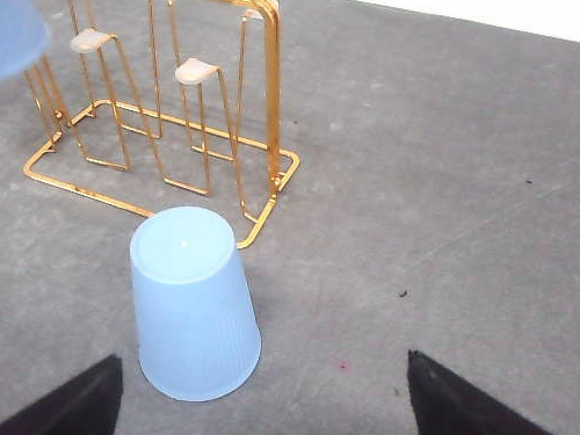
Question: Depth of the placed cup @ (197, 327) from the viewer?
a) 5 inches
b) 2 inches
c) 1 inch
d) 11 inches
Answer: d) 11 inches

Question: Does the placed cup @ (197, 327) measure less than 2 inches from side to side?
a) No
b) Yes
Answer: a) No

